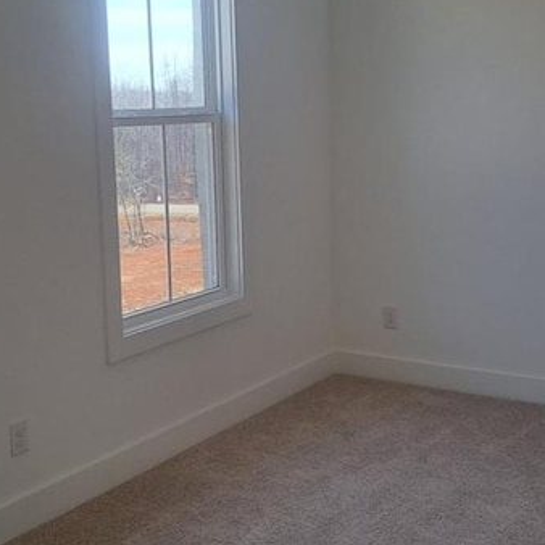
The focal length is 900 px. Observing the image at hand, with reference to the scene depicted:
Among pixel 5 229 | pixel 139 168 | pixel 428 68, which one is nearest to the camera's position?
pixel 5 229

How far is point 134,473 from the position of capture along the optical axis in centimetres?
348

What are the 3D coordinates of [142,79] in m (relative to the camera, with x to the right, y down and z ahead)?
(-0.50, -0.75, 3.49)

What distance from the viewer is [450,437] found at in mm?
3835

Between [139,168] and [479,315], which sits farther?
[479,315]

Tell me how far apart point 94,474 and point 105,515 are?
189mm

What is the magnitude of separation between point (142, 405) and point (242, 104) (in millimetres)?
1381

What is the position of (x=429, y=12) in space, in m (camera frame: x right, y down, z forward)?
(0.74, -1.23, 4.26)

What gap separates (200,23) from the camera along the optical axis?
3.81 meters

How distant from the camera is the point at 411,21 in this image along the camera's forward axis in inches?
170

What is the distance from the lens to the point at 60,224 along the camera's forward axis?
3.09 m

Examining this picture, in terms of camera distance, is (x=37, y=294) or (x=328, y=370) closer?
(x=37, y=294)

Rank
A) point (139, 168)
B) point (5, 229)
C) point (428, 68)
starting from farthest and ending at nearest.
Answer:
point (428, 68)
point (139, 168)
point (5, 229)

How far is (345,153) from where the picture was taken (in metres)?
4.62

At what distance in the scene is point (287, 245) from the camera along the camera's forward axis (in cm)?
438

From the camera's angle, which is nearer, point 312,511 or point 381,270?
point 312,511

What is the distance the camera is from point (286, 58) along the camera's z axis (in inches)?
167

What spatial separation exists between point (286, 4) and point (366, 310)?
62.4 inches

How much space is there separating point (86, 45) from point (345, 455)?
1.87 metres

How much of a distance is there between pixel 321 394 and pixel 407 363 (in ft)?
1.59

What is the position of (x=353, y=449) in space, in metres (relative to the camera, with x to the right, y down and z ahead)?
(0.34, 0.73, 3.74)

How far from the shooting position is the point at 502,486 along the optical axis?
132 inches

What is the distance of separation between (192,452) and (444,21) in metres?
2.28
